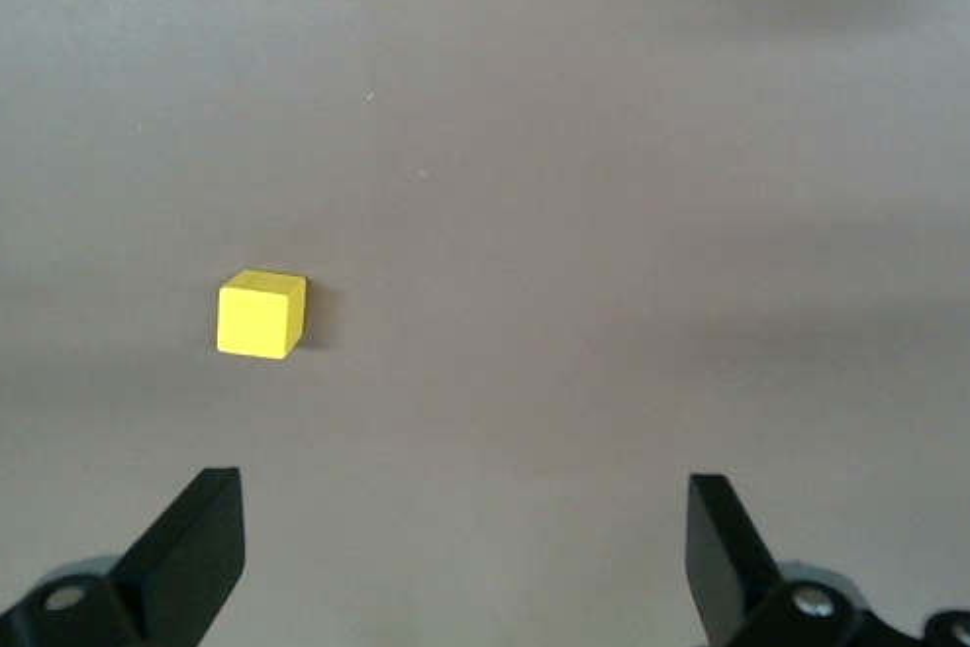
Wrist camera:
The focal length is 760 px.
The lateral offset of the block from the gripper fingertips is 17.1 cm to the left.
